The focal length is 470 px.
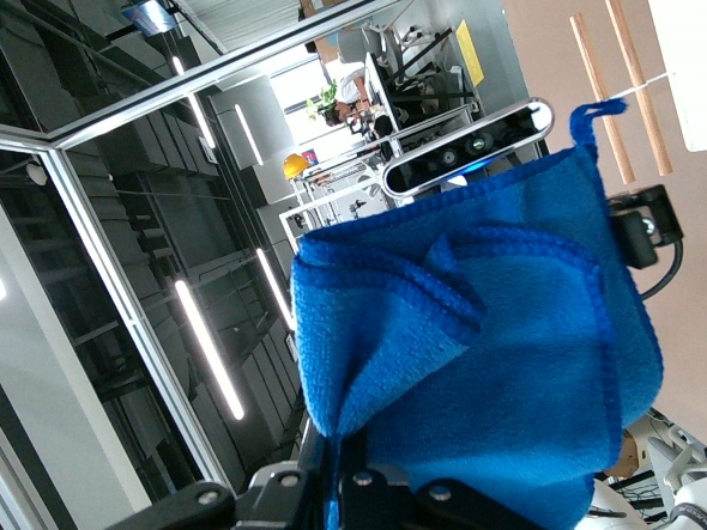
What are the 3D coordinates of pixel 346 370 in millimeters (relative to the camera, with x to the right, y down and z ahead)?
(-2, 31, 135)

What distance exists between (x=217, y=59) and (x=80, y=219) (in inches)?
20.99

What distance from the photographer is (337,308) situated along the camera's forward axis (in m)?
0.131

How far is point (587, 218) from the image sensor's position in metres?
0.147

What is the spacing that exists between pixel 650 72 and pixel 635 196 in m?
0.700

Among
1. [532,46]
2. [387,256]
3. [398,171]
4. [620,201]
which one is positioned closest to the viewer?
[387,256]

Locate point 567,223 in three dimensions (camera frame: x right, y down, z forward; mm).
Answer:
(68, -13, 146)

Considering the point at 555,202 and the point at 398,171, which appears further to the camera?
the point at 398,171

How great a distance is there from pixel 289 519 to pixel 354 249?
2.73 inches

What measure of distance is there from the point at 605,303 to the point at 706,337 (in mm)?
893

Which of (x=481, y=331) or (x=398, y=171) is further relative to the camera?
(x=398, y=171)

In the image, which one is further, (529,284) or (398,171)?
(398,171)

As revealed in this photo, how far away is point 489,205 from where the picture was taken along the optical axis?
5.57 inches

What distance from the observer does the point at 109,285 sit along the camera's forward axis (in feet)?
4.017

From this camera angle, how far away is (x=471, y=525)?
95 mm

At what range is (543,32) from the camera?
3.231 ft

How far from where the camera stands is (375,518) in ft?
0.307

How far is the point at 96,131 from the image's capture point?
1171 mm

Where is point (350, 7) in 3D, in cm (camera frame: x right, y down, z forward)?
(-0.7, -60.3, 109.0)

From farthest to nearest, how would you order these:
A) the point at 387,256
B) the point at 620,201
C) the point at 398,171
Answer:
1. the point at 398,171
2. the point at 620,201
3. the point at 387,256

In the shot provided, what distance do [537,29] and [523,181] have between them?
3.437 feet

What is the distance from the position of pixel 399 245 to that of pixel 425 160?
16.0cm

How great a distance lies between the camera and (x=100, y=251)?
120.9 cm
